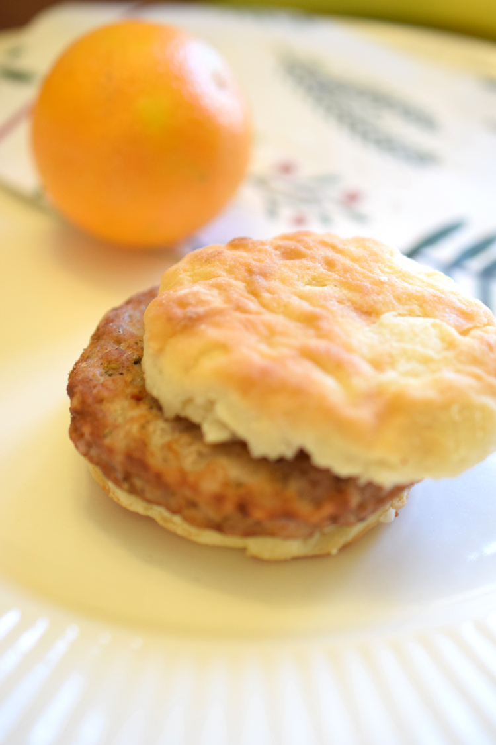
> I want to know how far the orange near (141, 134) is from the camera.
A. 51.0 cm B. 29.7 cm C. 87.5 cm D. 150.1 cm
B
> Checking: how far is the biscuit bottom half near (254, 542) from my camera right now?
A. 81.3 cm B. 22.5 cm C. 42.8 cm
B
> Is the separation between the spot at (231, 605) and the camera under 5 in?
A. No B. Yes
A
